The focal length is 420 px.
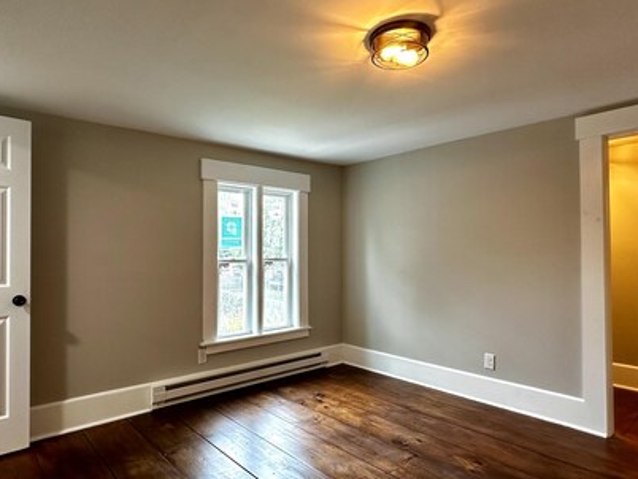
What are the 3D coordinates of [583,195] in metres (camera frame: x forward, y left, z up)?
(3.02, -1.87, 0.31)

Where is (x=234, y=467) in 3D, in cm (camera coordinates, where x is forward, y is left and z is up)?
(243, 51, -135)

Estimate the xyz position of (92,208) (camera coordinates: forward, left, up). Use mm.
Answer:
(3124, 1703, 230)

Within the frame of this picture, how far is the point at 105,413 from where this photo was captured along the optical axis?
309cm

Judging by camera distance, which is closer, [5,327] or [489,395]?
[5,327]

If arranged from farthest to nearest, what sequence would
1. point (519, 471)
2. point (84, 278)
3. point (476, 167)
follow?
1. point (476, 167)
2. point (84, 278)
3. point (519, 471)

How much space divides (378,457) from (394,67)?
7.35ft

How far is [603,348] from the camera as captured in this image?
2.89 metres

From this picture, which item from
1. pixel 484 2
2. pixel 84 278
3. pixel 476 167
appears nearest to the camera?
pixel 484 2

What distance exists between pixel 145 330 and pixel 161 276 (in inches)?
17.8

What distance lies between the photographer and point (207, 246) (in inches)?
146

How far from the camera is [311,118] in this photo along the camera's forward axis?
10.2 feet

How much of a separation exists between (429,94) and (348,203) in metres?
2.18

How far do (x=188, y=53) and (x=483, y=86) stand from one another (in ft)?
5.61

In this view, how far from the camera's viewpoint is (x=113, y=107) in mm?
2831

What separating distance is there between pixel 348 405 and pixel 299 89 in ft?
8.08

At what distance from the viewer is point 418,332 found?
407cm

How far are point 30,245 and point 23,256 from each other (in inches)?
4.7

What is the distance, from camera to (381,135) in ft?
11.8

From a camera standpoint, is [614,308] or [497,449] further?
[614,308]

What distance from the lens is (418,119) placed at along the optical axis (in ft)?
10.5

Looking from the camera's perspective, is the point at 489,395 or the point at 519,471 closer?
the point at 519,471

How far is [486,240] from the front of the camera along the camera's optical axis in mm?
3597
